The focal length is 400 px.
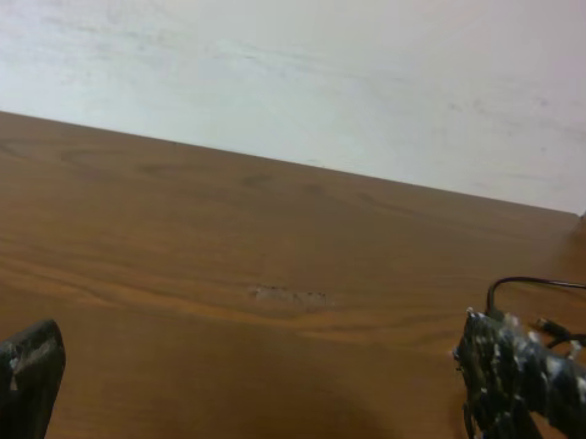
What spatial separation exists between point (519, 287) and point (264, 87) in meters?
0.40

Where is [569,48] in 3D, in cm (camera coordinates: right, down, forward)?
(36.6, -22.9, 56.3)

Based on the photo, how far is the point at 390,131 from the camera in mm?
606

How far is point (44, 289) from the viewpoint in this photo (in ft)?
0.98

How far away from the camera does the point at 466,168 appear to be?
2.132ft

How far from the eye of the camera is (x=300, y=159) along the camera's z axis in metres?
0.62

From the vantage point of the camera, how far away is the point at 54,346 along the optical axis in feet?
0.28

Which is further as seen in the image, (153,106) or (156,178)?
(153,106)

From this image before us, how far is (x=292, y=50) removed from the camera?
1.746 ft

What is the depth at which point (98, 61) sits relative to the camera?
512mm

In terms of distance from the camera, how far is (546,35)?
553 millimetres

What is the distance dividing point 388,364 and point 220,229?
8.39 inches

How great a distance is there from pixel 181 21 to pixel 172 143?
0.17 m

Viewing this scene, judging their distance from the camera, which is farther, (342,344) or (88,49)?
(88,49)

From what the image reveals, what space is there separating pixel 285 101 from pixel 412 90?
17.9 cm

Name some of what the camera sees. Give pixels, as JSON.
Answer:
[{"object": "black cord", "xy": [549, 283]}]

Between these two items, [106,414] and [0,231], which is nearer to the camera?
[106,414]

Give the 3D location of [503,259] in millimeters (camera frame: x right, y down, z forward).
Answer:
(260, 49, 520)
